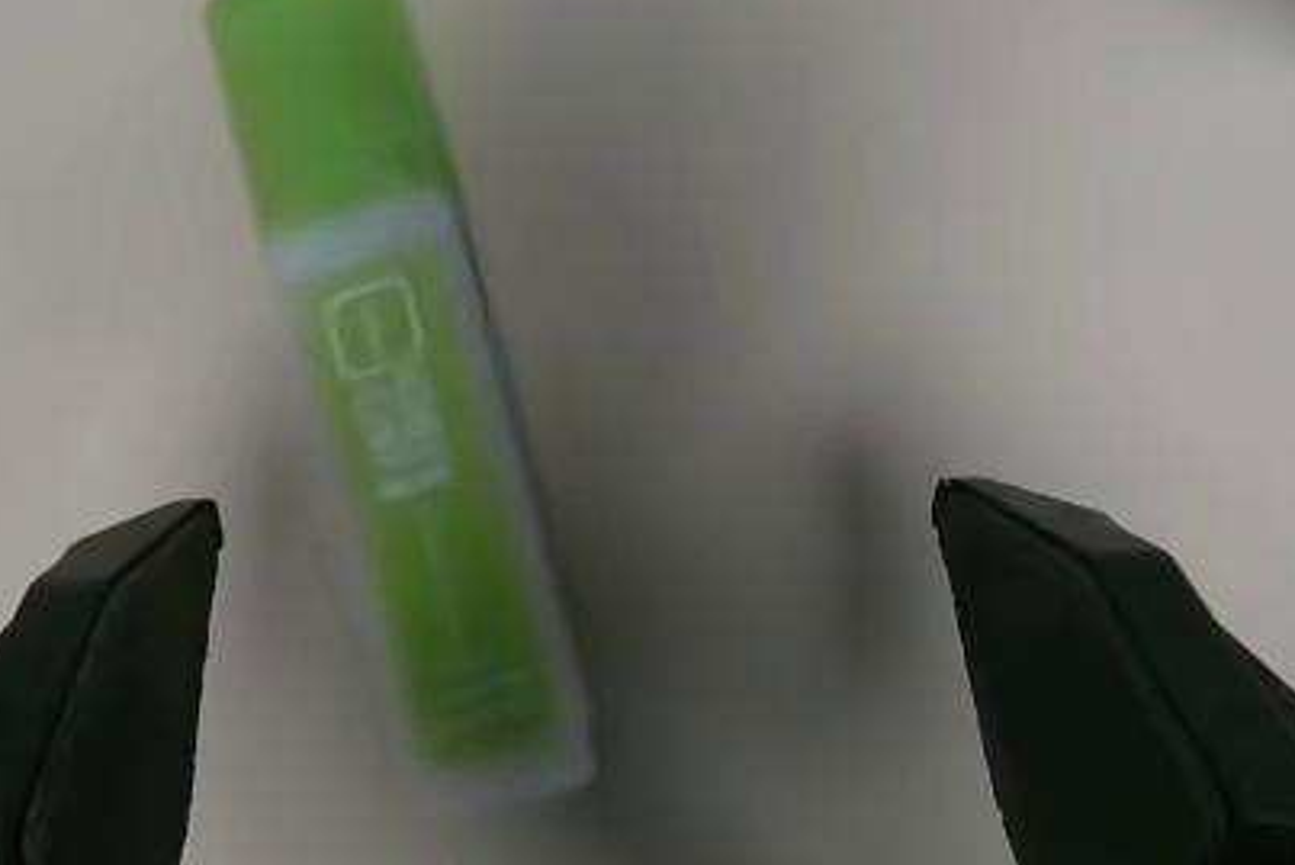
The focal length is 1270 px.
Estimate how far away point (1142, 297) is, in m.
0.143
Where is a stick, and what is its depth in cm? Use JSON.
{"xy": [393, 374], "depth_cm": 15.5}
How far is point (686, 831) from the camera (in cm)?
15.4
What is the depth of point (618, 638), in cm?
15.5
